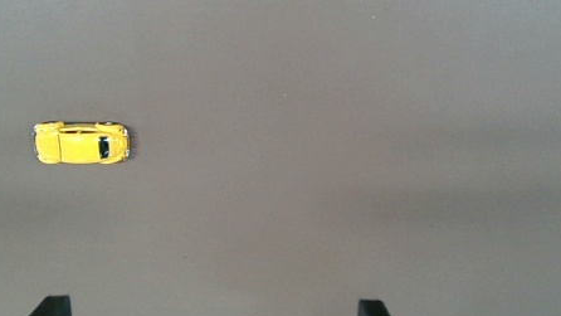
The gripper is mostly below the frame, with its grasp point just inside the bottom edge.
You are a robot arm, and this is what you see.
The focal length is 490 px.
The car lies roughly 41.3 centimetres from the fingertips.
